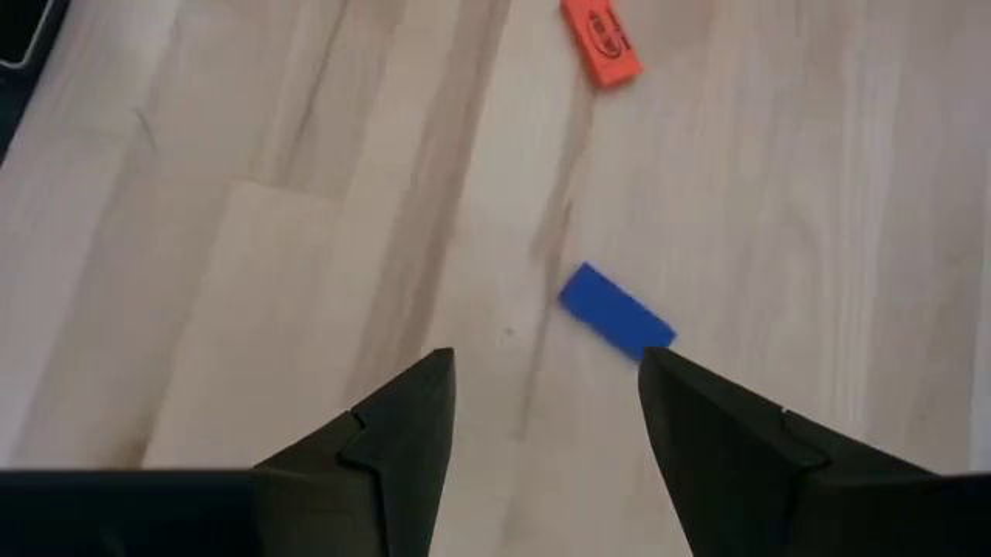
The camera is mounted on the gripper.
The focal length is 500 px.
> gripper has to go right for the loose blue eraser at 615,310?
yes
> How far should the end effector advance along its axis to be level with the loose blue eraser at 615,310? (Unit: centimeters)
9 cm
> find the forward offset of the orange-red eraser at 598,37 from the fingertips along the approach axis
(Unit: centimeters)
15 cm
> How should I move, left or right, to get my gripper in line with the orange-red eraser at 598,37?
right
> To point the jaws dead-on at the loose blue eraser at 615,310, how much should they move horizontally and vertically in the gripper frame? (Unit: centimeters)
4 cm right, 3 cm down
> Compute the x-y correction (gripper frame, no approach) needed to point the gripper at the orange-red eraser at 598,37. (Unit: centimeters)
3 cm right, 8 cm up
